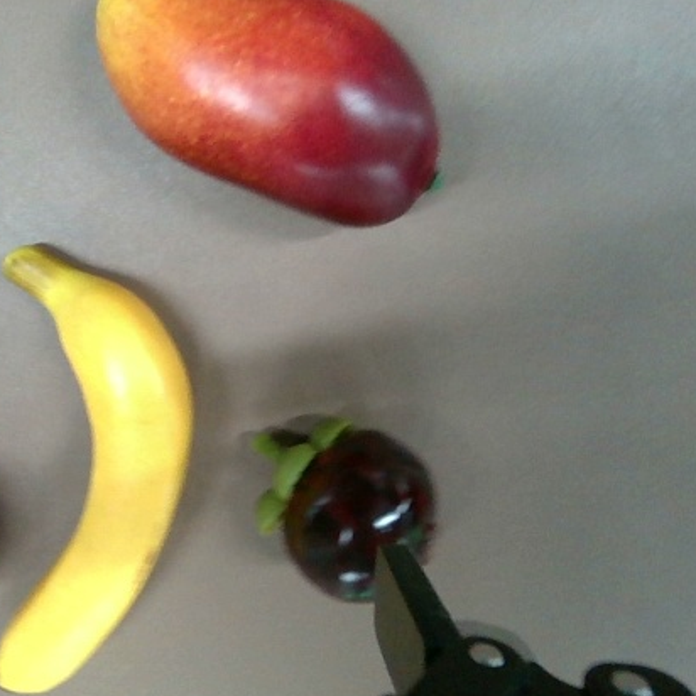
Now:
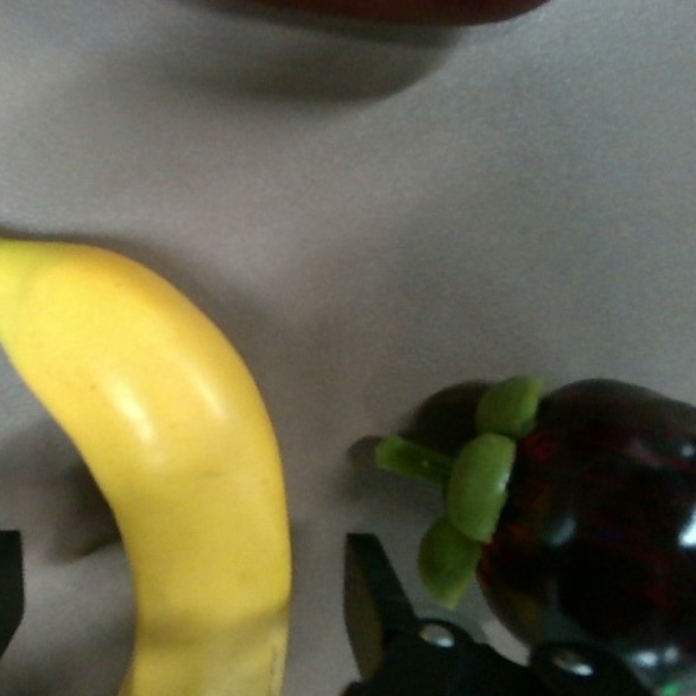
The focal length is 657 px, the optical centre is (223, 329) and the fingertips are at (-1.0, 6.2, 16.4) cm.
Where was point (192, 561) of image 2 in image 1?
[126, 465]
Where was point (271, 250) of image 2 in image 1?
[218, 310]
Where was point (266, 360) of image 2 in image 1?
[203, 371]
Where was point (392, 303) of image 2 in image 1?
[281, 359]
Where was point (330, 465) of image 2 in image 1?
[228, 440]
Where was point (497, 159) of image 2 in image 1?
[353, 290]
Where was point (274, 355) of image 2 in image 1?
[209, 370]
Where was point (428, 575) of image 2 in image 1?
[256, 513]
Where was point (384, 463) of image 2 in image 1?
[254, 447]
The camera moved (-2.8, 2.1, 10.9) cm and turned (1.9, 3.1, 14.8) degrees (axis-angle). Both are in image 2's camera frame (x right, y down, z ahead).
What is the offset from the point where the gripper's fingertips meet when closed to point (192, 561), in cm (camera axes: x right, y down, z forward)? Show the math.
In image 1: (126, 465)
Lens distortion: small
Without the rotation = (126, 465) rotated by (-1.9, -3.1, -14.8) degrees = (130, 514)
Disparity in x = 130 - 192 = -62 px
Pixels from centre = 130 - 223 = -93 px
Depth = (focal length × move right - pixels from centre × move ahead) / disparity = (657 × (-2.8) - (-93) × 10.9) / (-62) = (-1839.6 - (-1013.7)) / (-62) = -825.9 / (-62) = 13.3 cm
Right of the camera = (x - centre x) × depth / focal length = (192 - 223) × 13.3 / 657 = -0.6 cm
Down from the camera = (y - centre y) × depth / focal length = (561 - 329) × 13.3 / 657 = 4.7 cm
Offset = (right, down, depth) - fingertips = (-0.6, 4.7, 13.3) - (-1.0, 6.2, 16.4) = (0.4, -1.5, -3.1) cm
Between the fingers? maybe
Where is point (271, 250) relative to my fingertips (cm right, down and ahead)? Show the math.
In image 1: (218, 310)
Lens distortion: small
Without the rotation = (218, 310) rotated by (-1.9, -3.1, -14.8) degrees = (181, 338)
Disparity in x = 181 - 271 = -90 px
Pixels from centre = 181 - 223 = -42 px
Depth = (focal length × move right - pixels from centre × move ahead) / disparity = (657 × (-2.8) - (-42) × 10.9) / (-90) = (-1839.6 - (-457.8)) / (-90) = -1381.8 / (-90) = 15.4 cm
Right of the camera = (x - centre x) × depth / focal length = (271 - 223) × 15.4 / 657 = 1.1 cm
Down from the camera = (y - centre y) × depth / focal length = (250 - 329) × 15.4 / 657 = -1.9 cm
Offset = (right, down, depth) - fingertips = (1.1, -1.9, 15.4) - (-1.0, 6.2, 16.4) = (2.1, -8.1, -1.0) cm
Between the fingers? no
